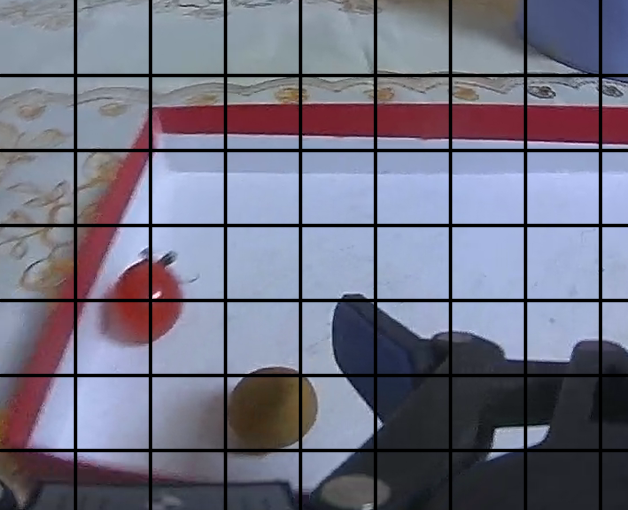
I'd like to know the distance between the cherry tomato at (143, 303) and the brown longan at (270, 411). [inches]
Around 2.5 inches, point to point.
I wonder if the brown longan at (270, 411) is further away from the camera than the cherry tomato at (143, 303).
No.
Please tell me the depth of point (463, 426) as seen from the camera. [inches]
Looks like 3.2 inches.
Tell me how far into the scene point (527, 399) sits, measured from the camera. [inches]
Somewhere near 3.6 inches.
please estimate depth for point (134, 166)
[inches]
About 10.7 inches from the camera.
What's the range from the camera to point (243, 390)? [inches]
Looks like 7.6 inches.
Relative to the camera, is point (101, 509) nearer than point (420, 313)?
Yes.
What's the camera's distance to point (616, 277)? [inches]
Roughly 10.3 inches from the viewpoint.
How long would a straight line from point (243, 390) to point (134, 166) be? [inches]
Around 4.9 inches, point to point.
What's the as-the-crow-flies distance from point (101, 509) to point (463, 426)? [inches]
Close to 1.7 inches.
